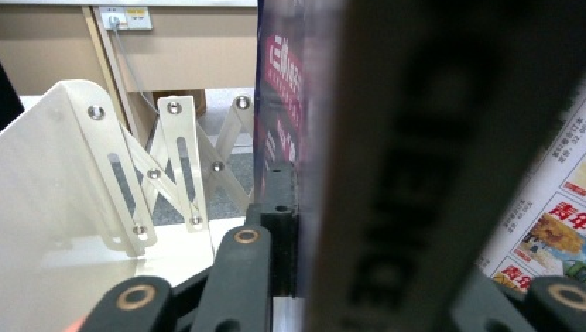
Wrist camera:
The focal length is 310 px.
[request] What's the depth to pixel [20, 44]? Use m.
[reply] About 1.159 meters
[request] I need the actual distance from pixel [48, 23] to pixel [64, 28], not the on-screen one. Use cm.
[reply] About 4.8 centimeters
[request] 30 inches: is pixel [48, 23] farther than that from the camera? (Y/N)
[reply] Y
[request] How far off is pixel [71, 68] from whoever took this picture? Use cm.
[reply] About 124.7 centimeters
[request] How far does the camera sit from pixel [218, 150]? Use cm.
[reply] About 23.8 centimeters
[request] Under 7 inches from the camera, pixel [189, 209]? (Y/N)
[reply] N
